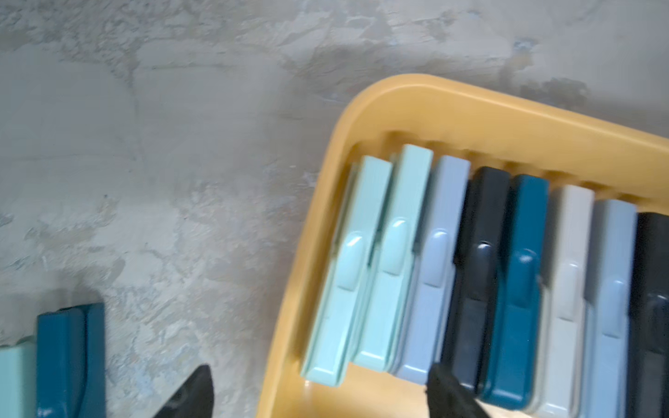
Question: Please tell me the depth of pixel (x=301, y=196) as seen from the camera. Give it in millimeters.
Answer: 241 millimeters

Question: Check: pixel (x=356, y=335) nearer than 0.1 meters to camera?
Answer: no

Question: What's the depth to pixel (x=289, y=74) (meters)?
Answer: 0.254 meters

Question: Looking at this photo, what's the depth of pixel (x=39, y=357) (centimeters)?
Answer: 19.0 centimeters

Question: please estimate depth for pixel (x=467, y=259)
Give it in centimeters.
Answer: 19.9 centimeters

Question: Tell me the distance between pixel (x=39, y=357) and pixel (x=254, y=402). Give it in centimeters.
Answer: 13.7 centimeters

